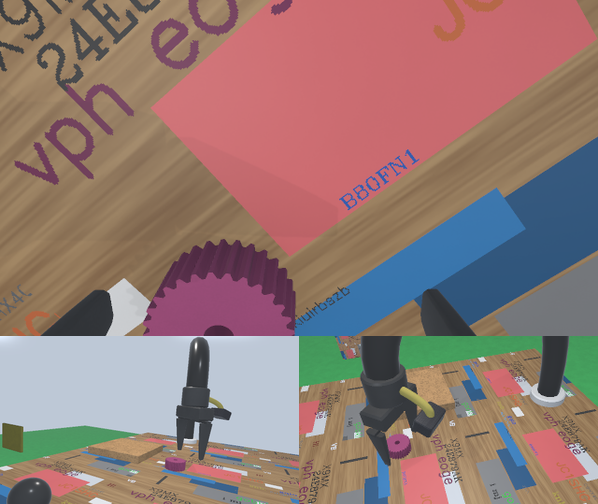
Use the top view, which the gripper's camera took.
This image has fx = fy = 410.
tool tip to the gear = 2.8 centimetres
